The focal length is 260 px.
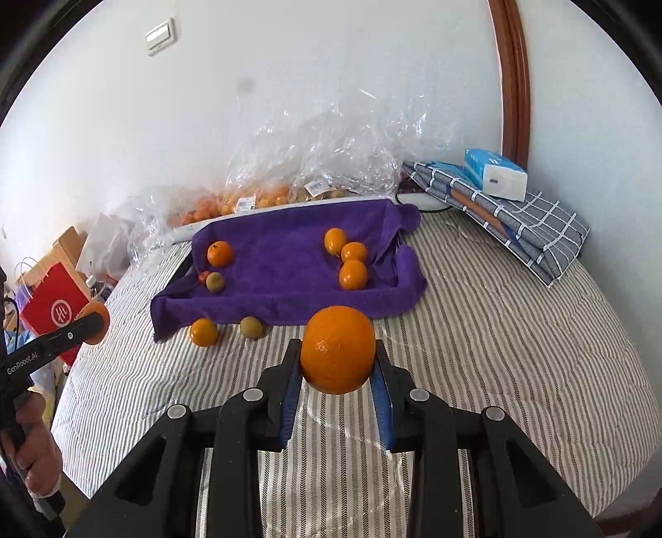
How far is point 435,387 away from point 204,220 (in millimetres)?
491

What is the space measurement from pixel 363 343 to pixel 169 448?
0.080 metres

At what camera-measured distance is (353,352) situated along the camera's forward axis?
9.6 cm

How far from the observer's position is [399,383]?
0.272 feet

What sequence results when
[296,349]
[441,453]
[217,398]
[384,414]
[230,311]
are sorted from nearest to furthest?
1. [441,453]
2. [384,414]
3. [296,349]
4. [217,398]
5. [230,311]

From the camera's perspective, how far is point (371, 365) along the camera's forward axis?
101mm

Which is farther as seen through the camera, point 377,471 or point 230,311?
point 230,311

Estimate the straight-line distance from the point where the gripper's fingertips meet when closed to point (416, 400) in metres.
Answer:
0.062

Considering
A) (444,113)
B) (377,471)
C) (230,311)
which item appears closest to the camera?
(377,471)

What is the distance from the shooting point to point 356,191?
0.421 m

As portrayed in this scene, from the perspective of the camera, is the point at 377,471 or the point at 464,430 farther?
the point at 377,471

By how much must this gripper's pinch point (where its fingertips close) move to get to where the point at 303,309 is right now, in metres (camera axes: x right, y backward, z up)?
(-0.034, -0.133, 0.007)

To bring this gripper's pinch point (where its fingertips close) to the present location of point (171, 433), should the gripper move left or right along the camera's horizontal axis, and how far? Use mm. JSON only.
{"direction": "left", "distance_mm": 48}

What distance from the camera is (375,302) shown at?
24.9 cm

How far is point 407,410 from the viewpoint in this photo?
7.2 cm

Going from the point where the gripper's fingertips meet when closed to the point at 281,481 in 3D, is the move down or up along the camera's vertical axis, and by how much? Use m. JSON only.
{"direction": "down", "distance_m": 0.125}

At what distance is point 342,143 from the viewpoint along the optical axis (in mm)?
442

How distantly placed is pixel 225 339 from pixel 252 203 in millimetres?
316

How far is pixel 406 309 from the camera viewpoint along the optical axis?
253 millimetres

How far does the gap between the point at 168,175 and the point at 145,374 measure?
0.532m

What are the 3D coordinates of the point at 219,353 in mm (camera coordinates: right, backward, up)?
(-132, -262, -82)

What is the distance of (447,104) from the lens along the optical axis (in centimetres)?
43.3

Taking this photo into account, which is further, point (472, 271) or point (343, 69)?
point (343, 69)

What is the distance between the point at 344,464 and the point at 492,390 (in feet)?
0.468

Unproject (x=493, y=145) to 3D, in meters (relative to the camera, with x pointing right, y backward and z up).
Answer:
(0.399, -0.483, 0.342)

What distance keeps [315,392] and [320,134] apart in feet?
1.531

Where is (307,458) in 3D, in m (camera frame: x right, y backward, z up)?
(-0.023, -0.170, -0.144)
